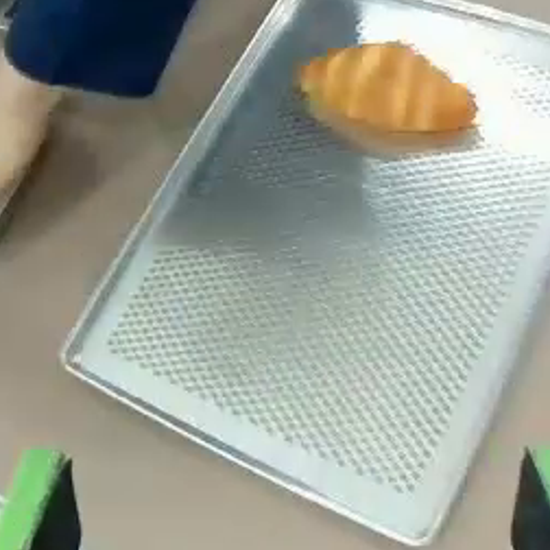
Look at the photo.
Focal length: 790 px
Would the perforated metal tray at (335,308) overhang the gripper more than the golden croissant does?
yes
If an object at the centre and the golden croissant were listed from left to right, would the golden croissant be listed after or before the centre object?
after
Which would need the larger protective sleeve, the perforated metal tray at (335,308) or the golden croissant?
the perforated metal tray
